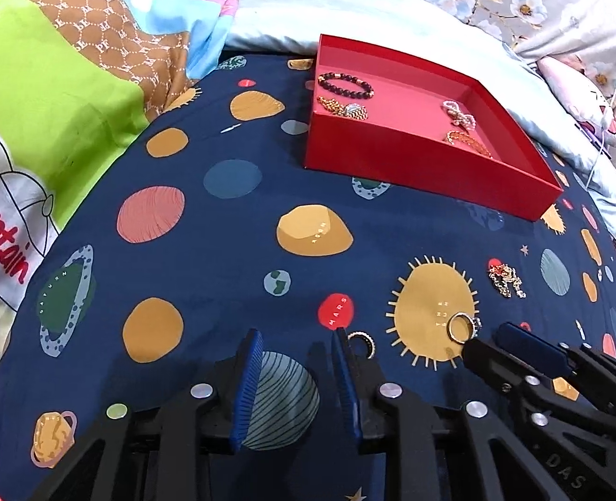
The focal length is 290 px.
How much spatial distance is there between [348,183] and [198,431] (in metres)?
0.183

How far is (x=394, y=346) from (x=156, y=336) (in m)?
0.124

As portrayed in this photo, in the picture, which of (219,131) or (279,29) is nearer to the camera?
(219,131)

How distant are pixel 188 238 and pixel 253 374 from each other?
3.87 inches

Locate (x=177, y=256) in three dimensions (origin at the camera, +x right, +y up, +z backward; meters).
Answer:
(-0.074, -0.003, -0.153)

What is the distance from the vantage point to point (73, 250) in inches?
5.65

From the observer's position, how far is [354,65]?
0.332 metres

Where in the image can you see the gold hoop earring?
[362,341]

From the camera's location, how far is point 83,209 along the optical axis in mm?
163

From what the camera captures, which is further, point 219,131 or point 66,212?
point 219,131

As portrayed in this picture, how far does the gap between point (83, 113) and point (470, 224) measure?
1.024 ft

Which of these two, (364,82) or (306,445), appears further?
(364,82)

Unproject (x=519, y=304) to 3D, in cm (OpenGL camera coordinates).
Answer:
(16.1, -3.9, -17.4)

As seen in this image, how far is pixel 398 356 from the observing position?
14.2 cm

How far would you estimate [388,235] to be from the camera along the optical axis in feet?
0.604

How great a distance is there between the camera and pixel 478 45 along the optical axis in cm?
66.4

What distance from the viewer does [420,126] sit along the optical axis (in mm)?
279

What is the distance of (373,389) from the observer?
79mm
